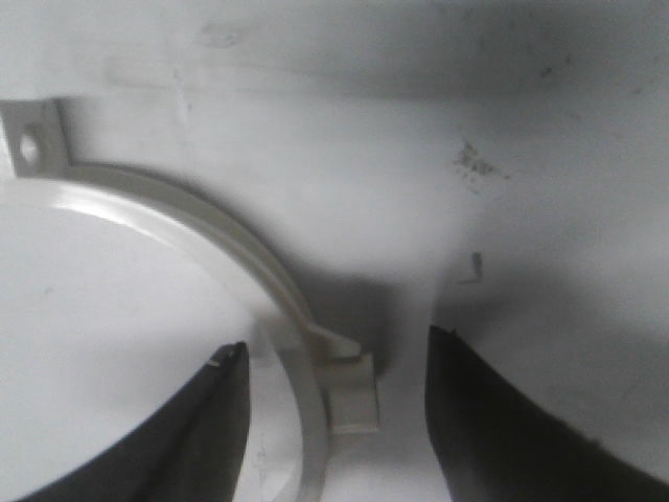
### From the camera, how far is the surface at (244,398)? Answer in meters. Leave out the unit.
0.109

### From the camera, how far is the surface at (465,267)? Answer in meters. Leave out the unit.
0.125

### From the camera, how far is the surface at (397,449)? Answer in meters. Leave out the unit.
0.138

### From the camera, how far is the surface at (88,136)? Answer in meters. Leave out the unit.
0.121

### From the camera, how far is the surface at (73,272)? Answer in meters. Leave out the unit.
0.130

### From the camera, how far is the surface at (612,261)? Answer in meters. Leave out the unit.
0.124

